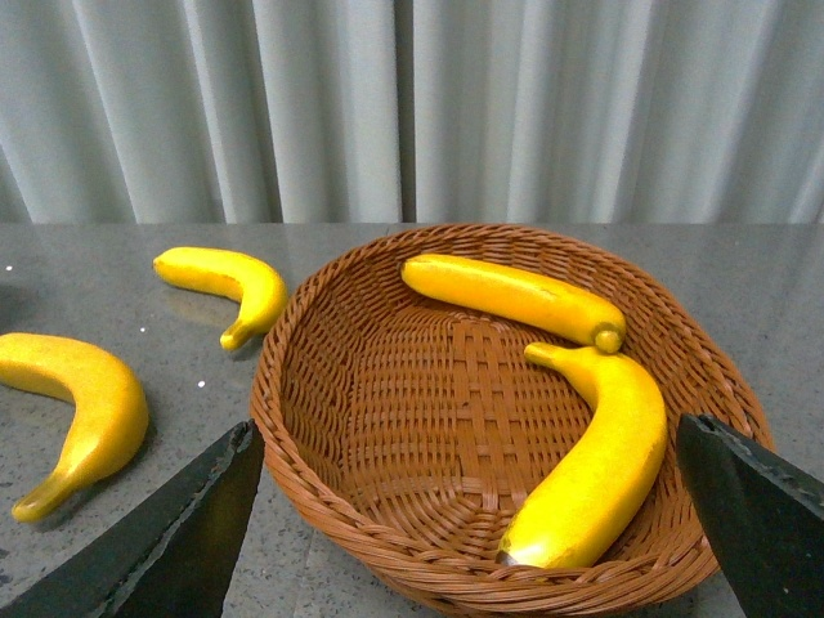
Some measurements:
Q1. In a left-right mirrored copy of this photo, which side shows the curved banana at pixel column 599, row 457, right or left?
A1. Left.

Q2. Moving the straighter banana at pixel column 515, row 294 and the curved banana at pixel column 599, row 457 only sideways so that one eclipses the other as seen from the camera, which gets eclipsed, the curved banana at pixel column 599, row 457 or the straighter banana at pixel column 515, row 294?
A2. The straighter banana.

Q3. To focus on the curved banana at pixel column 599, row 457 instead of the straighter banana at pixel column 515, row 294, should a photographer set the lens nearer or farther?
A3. Nearer.

